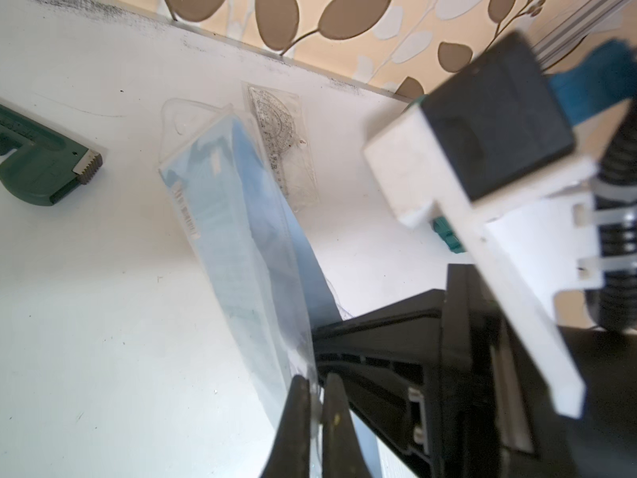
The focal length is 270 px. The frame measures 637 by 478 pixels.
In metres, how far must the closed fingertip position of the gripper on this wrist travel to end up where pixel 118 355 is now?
0.212

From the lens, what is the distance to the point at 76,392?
20.2cm

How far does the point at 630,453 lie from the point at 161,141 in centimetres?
37.3

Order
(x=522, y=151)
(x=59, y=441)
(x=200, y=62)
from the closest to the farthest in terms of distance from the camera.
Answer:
(x=522, y=151), (x=59, y=441), (x=200, y=62)

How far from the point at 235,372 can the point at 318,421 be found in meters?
0.211

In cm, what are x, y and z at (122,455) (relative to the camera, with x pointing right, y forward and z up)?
(-15.2, 20.4, -15.7)

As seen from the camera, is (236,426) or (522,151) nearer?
(522,151)

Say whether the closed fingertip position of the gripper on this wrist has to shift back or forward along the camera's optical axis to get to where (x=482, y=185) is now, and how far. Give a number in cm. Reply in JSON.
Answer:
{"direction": "back", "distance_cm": 3.2}

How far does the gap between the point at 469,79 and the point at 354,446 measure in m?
0.086

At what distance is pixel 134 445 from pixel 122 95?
12.43 inches

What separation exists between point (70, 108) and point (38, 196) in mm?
101

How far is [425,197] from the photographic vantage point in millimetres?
67

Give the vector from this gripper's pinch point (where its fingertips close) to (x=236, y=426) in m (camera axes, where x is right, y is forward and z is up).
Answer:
(-0.076, 0.151, -0.112)

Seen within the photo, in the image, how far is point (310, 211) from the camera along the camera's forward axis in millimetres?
364

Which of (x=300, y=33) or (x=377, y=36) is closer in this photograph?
(x=300, y=33)

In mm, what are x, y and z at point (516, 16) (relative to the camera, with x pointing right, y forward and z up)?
(368, 493, 387)

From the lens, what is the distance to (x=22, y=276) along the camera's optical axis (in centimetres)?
20.6

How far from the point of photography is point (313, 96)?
439 millimetres

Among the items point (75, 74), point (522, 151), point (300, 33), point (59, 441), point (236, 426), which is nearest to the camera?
point (522, 151)

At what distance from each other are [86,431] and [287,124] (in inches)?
14.71

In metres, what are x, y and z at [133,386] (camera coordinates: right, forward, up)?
(-0.153, 0.220, -0.114)

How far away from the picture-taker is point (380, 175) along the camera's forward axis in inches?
2.77

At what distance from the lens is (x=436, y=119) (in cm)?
6.4

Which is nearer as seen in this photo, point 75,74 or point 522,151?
point 522,151

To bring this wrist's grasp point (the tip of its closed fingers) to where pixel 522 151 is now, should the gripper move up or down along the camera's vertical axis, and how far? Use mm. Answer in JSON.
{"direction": "up", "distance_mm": 69}

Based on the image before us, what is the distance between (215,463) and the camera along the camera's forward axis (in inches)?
9.10

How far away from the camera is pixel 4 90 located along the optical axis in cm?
23.6
